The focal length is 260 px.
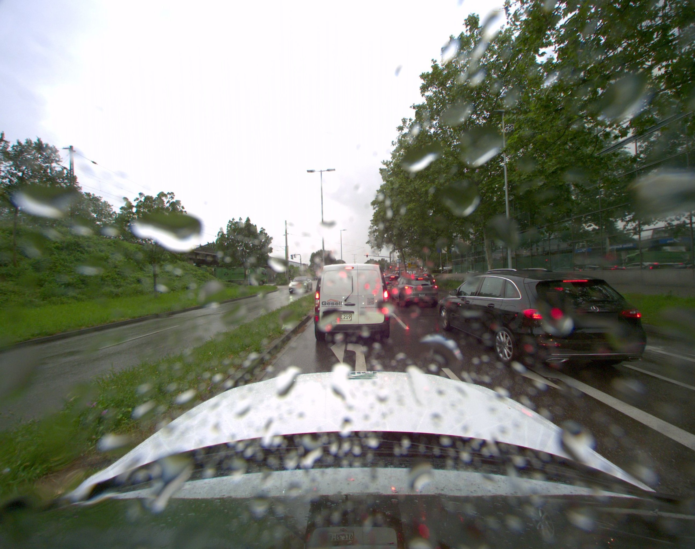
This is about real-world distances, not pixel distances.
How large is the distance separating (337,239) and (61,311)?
46.5 ft

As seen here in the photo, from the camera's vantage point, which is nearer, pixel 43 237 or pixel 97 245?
pixel 43 237

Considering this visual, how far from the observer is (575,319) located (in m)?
3.67

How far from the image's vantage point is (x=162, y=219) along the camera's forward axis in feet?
55.3

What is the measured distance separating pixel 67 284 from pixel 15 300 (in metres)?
3.81

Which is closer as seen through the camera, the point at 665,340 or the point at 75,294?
the point at 665,340

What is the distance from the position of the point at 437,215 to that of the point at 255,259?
21916 millimetres

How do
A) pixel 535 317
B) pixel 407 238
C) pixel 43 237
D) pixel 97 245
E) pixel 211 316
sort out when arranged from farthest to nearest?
pixel 407 238 → pixel 97 245 → pixel 43 237 → pixel 211 316 → pixel 535 317

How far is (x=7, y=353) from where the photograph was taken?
7154 millimetres

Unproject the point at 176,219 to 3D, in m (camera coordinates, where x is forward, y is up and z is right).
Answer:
(18.53, 3.78, -12.57)

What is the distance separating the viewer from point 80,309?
12.5 m

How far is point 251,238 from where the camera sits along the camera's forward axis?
30.9 m

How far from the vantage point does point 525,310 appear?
390 cm

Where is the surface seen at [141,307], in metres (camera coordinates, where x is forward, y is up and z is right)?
(13.91, -1.84, -11.27)

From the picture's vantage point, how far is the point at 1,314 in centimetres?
1089

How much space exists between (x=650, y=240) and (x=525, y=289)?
2007 centimetres

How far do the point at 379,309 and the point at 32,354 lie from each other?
34.9ft

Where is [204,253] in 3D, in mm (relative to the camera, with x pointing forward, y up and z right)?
(47144, 3438, -26834)

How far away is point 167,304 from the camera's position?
14.7 m

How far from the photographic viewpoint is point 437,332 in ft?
37.4

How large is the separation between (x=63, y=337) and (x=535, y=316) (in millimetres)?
13079

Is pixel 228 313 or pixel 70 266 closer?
pixel 228 313

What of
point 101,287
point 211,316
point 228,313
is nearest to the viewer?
point 211,316
